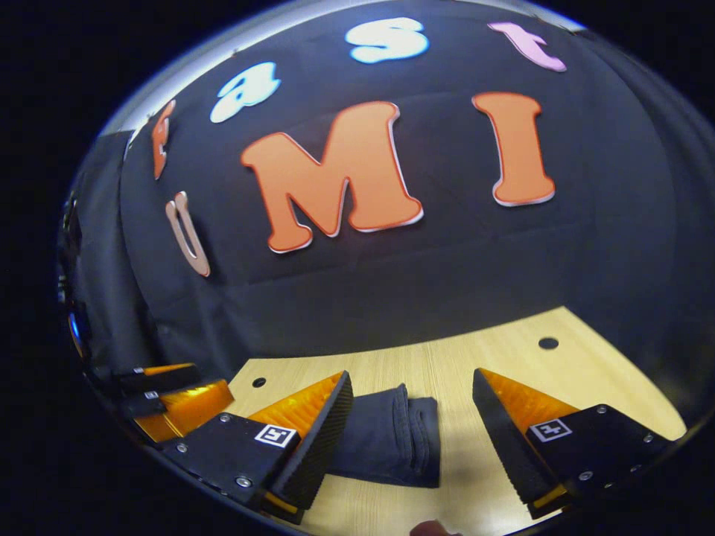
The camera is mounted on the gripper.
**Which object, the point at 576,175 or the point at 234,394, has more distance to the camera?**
the point at 234,394

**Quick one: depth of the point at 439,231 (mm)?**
470 millimeters

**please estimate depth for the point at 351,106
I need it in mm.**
383 millimeters

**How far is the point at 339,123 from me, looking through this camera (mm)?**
402 millimeters

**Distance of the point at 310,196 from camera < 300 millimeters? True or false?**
false

